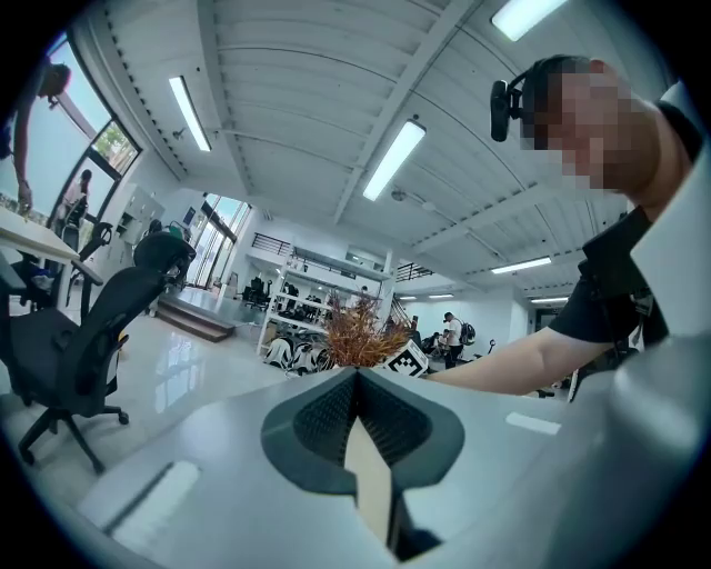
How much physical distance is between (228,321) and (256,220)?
3437mm

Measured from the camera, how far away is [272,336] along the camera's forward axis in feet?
7.450

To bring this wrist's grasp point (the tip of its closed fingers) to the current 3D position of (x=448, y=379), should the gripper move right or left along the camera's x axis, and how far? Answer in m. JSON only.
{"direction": "right", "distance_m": 0.199}

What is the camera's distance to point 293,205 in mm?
3189

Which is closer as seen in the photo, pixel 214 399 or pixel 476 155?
pixel 214 399

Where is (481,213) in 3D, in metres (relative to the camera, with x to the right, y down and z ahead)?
(1.914, -1.056, 2.058)

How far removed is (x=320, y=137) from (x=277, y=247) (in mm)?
3796

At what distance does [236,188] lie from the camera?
2733 millimetres

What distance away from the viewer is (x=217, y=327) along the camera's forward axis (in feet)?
7.328

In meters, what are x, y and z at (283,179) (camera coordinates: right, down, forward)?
(-1.233, -1.837, 2.538)

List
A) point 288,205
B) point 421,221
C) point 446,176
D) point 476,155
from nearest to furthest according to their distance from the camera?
point 476,155 → point 446,176 → point 421,221 → point 288,205

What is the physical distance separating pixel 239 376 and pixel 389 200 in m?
3.178

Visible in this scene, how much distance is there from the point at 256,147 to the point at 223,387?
3087 millimetres

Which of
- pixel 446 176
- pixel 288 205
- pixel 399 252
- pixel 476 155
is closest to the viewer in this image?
pixel 476 155

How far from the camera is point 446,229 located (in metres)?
2.797

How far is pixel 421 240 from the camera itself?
344.5 cm

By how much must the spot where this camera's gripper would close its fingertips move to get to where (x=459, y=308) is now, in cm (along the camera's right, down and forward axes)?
(319.9, 69.2, 449.4)

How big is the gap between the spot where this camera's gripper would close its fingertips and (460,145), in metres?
2.240

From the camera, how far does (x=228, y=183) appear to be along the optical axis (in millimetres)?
2650

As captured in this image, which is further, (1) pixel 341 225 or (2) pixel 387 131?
(1) pixel 341 225

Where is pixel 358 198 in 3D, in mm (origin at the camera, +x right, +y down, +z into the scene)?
(70, -1471, 2689)

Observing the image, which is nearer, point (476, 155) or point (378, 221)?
point (476, 155)

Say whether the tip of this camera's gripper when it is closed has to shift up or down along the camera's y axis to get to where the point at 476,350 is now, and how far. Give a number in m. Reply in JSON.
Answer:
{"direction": "down", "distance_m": 1.795}

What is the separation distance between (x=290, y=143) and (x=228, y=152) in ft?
3.285

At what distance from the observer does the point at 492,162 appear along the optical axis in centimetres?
131.2

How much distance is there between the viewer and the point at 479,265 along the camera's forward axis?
11.670 feet

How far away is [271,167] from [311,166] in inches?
29.66
